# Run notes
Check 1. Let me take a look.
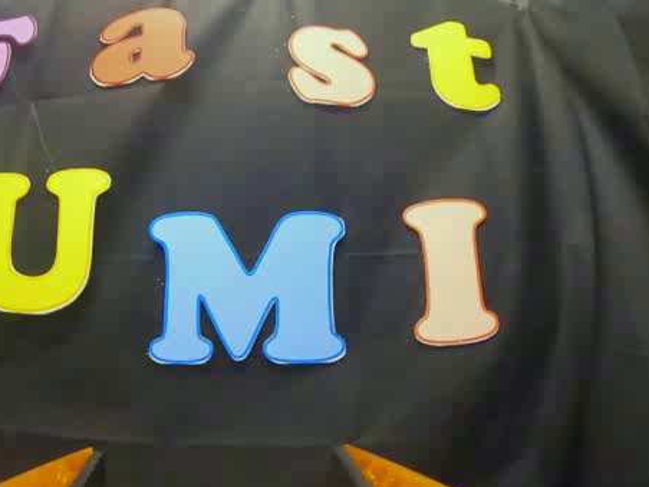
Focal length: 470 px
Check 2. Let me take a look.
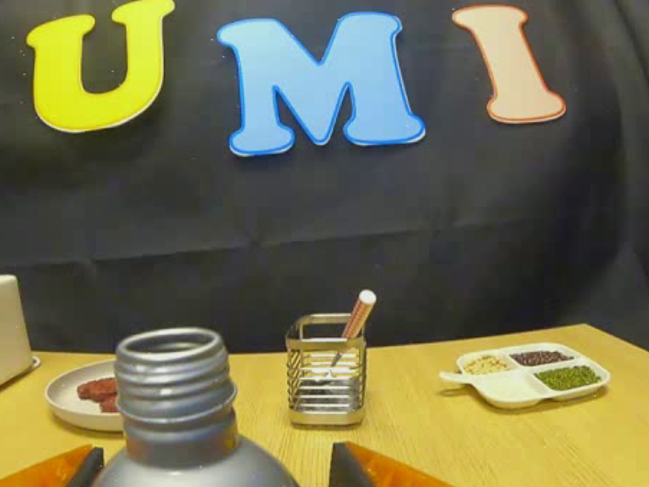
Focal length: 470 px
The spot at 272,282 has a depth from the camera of 72.0 cm.
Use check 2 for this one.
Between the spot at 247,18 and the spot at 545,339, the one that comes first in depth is the spot at 545,339.
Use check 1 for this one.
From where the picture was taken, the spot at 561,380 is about 73.8 cm away.
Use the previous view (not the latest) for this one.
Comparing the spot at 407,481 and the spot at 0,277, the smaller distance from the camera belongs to the spot at 407,481.
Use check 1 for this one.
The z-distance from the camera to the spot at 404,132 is 82.4 cm.
